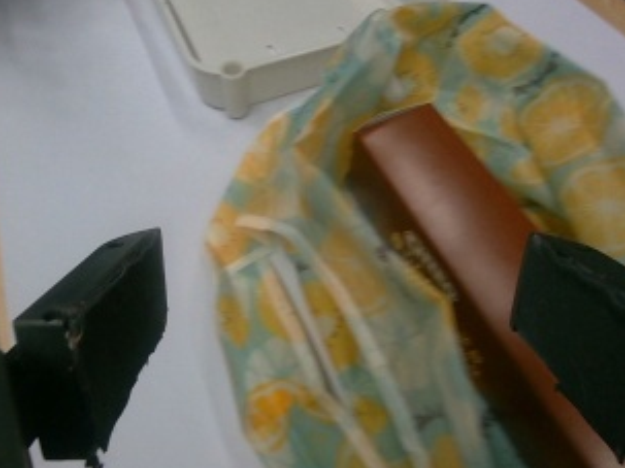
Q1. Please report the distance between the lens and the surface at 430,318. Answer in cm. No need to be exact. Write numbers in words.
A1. seventeen centimetres

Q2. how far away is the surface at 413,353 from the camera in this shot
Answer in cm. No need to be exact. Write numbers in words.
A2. twenty centimetres

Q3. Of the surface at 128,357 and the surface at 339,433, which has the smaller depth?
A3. the surface at 128,357

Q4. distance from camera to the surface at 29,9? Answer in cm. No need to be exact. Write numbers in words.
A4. thirty-six centimetres

